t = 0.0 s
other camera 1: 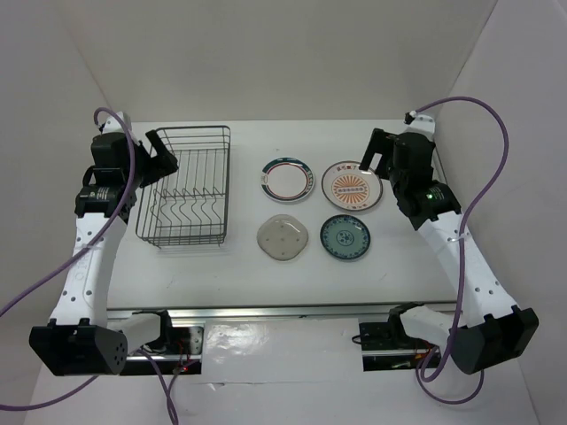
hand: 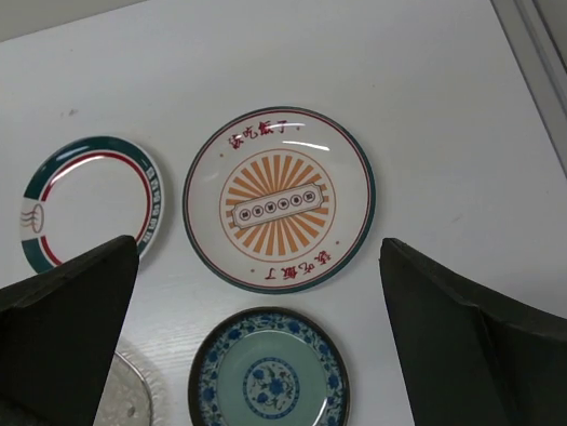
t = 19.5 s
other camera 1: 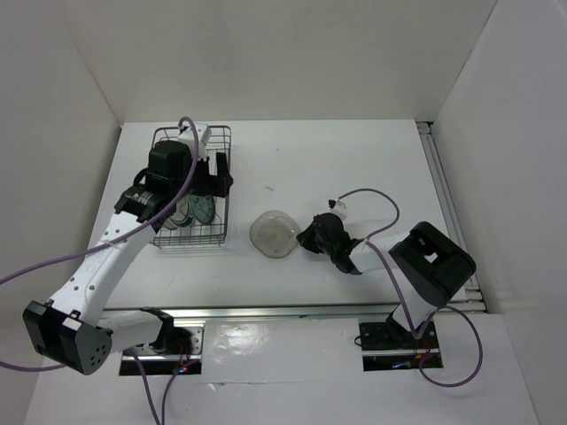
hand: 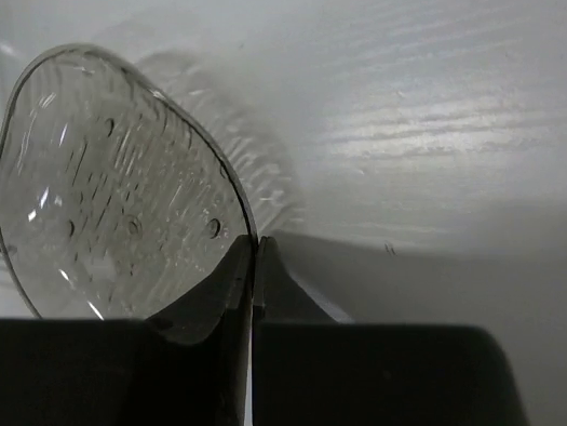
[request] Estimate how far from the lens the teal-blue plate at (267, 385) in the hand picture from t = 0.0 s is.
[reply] About 0.408m.
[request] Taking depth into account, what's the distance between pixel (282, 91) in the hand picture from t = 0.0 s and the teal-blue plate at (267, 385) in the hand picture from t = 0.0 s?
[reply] About 0.314m.
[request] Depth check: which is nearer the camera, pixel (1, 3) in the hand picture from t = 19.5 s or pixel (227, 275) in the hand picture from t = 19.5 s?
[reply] Pixel (227, 275) in the hand picture from t = 19.5 s.
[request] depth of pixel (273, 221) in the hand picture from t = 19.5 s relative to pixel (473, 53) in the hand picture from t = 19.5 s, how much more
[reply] About 0.046m.
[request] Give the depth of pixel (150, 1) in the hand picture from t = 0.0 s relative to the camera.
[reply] About 0.550m.
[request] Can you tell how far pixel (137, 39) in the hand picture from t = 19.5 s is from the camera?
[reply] About 0.181m.
